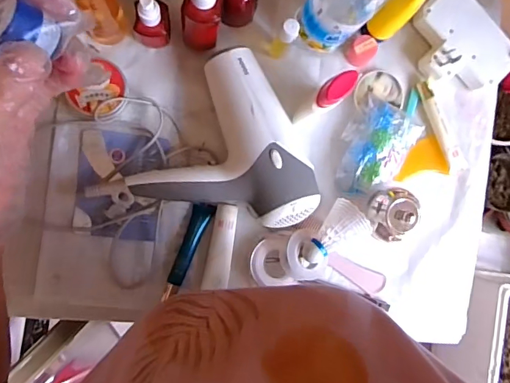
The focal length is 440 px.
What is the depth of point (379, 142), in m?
0.537
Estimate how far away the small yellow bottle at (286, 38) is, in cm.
50.9
